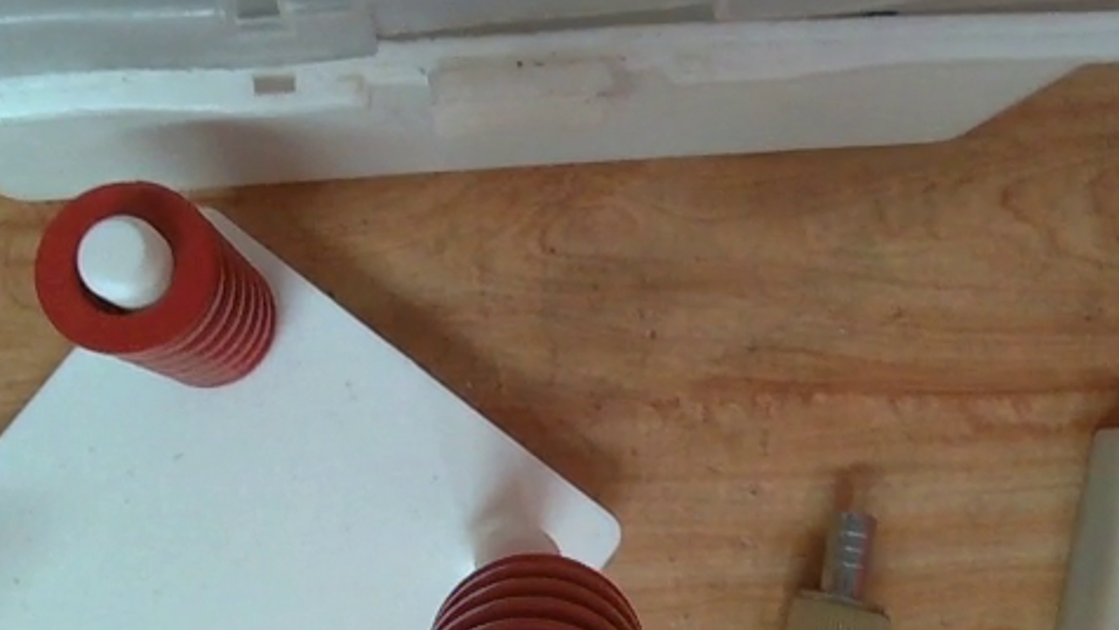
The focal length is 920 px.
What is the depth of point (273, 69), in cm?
14.8
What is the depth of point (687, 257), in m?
0.223
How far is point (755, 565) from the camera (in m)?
0.215
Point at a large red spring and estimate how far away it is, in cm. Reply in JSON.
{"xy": [203, 334], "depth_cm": 15.9}
